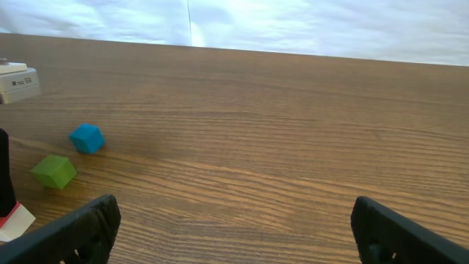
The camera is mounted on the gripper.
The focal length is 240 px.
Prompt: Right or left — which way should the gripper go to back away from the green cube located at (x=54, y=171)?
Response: right

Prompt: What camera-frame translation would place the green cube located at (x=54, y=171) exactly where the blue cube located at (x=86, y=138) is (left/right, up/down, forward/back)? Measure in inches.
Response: 0.4 to the right / 1.4 up / 1.7 forward

